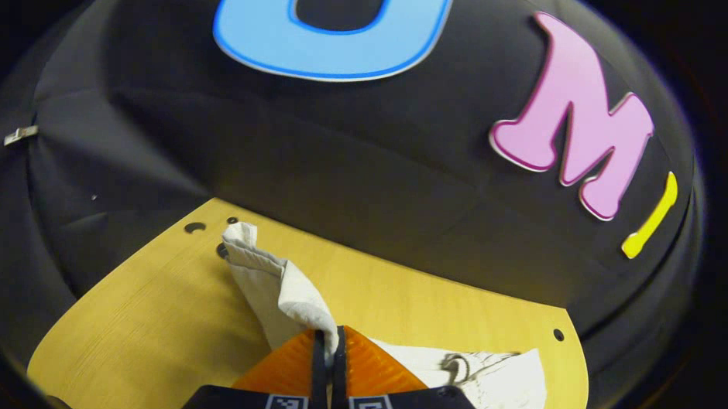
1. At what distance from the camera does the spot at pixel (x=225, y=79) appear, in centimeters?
27.4 cm
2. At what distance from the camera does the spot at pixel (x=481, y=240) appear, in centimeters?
40.5 cm
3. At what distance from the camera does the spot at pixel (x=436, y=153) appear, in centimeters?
31.7 cm
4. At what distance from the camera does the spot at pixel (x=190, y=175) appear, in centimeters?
42.8 cm
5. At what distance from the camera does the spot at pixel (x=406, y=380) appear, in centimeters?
7.6 cm
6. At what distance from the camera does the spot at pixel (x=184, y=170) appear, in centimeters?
41.8 cm
